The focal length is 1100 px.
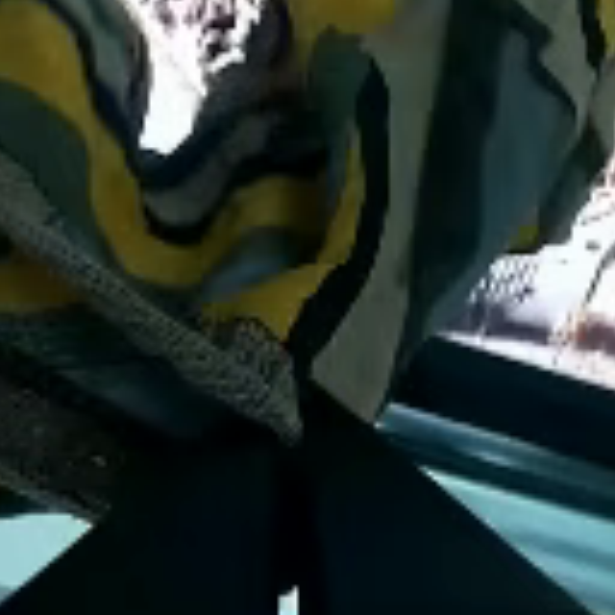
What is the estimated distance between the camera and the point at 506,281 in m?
0.449

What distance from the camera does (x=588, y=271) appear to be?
1.468ft

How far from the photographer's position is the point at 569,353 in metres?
0.459

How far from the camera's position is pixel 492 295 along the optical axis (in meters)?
0.451

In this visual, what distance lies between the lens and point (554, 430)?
1.541 ft

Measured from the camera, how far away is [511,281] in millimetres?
449

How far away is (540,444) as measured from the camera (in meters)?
0.472

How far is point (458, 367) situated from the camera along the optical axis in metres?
0.461
